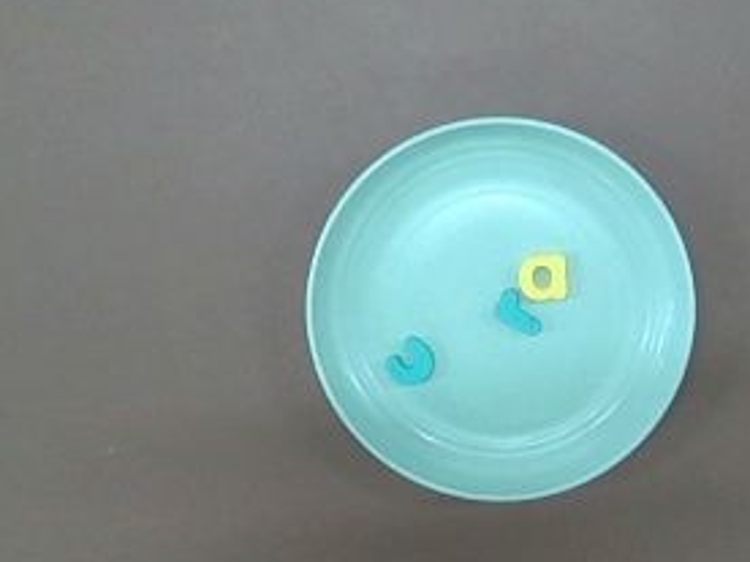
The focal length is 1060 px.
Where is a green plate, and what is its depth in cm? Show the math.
Location: (520, 414)
Endpoints: (364, 173), (635, 444)
Size in pixels = sqrt((635 - 364)^2 + (444 - 173)^2) = 383 px
Physical size ≈ 19.5 cm
Depth = focal length * physical size / size in pixels = 1060 * 19.5 / 383 = 54.0 cm
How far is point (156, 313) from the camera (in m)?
0.56
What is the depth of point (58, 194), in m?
0.56
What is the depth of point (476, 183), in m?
0.54
